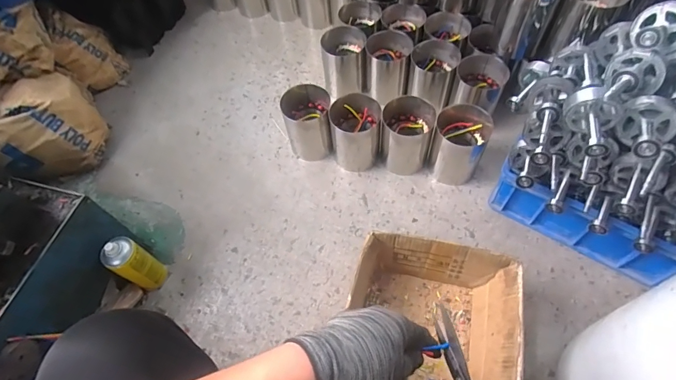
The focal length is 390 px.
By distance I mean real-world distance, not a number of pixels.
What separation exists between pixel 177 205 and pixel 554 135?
83.8 centimetres

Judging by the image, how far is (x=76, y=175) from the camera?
100.5 cm

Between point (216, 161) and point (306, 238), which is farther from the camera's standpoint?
point (216, 161)

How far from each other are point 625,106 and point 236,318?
79.9 cm

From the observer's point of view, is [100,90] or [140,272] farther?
[100,90]

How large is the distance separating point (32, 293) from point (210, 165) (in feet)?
1.552

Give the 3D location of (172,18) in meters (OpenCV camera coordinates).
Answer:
(-0.550, -0.569, 1.289)

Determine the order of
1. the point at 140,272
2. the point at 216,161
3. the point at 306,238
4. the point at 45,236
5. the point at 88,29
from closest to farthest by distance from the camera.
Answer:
the point at 45,236
the point at 140,272
the point at 306,238
the point at 216,161
the point at 88,29

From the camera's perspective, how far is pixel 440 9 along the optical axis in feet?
3.477

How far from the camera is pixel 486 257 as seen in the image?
0.714 metres

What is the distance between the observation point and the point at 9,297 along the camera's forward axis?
1.975ft

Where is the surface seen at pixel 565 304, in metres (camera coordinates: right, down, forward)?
(0.461, 0.233, 0.787)

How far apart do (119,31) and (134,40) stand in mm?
48

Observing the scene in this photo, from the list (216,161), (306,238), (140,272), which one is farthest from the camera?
(216,161)

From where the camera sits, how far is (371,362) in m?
0.347

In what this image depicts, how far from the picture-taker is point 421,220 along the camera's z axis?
90.3cm

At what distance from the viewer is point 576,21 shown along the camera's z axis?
84.1 centimetres

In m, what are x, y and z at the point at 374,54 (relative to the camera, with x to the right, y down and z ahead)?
(0.098, -0.367, 1.049)

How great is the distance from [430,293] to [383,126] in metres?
0.383

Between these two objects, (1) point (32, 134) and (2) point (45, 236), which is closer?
(2) point (45, 236)

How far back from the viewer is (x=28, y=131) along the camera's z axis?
0.897 m

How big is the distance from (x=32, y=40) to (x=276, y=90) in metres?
0.601

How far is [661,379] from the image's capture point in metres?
0.391
